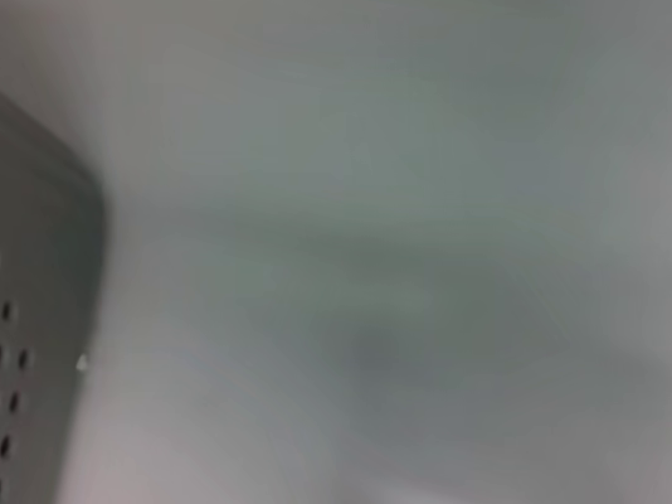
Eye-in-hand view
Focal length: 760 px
Operator: Using depth, how far is the spot at pixel (598, 92) from the spot at pixel (602, 473)? [cm]
Robot: 10.0 centimeters
Operator: Which object, the spot at pixel (3, 459) or the spot at pixel (137, 179), has more distance to the camera?
Robot: The spot at pixel (137, 179)
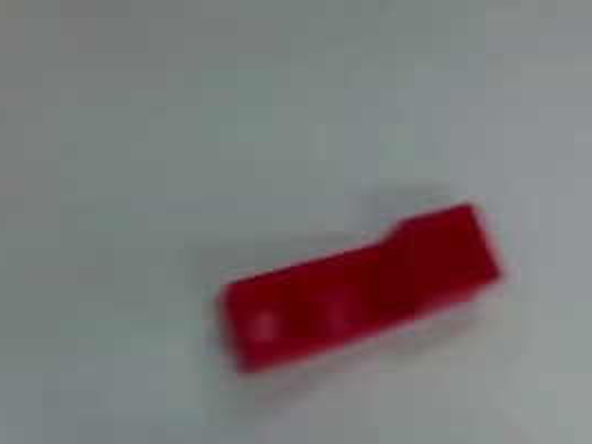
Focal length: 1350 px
Operator: Using depth, how far is the spot at pixel (355, 140) from the spot at pixel (125, 134)? [cm]
Robot: 4.5 centimeters
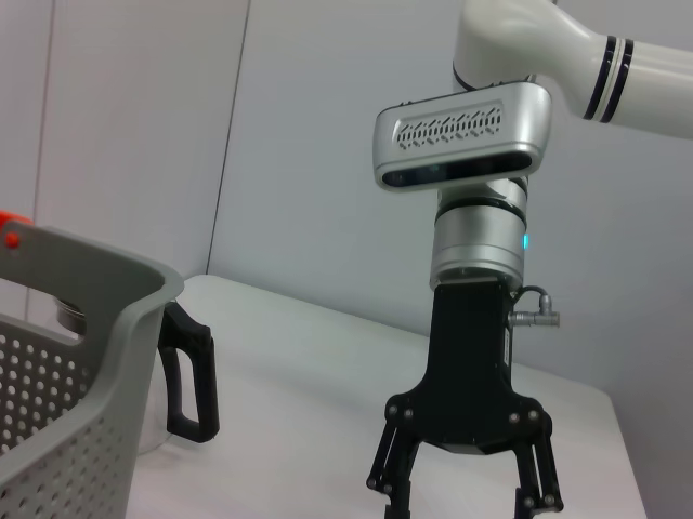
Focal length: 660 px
Operator: Using depth, how far is the spot at pixel (317, 466) from the spot at pixel (22, 362)? [cm]
Robot: 25.3 centimeters
